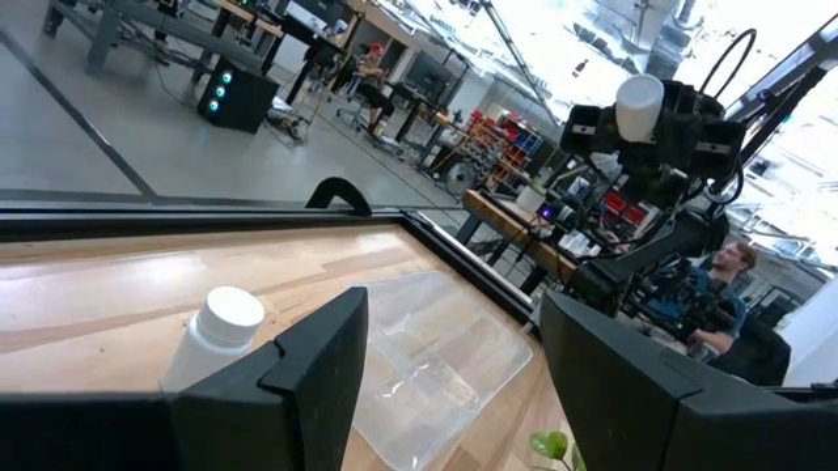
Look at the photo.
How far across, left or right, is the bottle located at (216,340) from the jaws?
Around 5.2 in left.

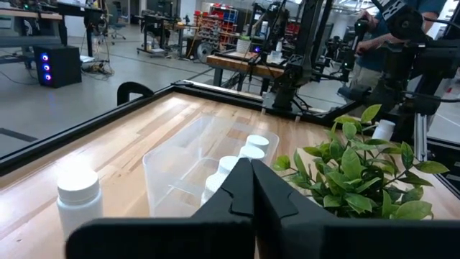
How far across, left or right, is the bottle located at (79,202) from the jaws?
Around 6.3 in left.

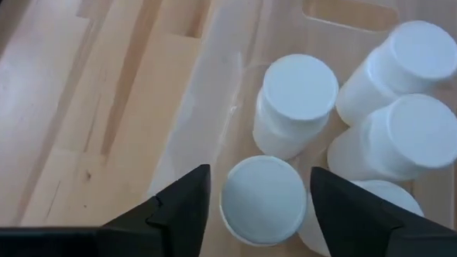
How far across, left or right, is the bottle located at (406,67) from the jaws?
Around 2.8 in right.

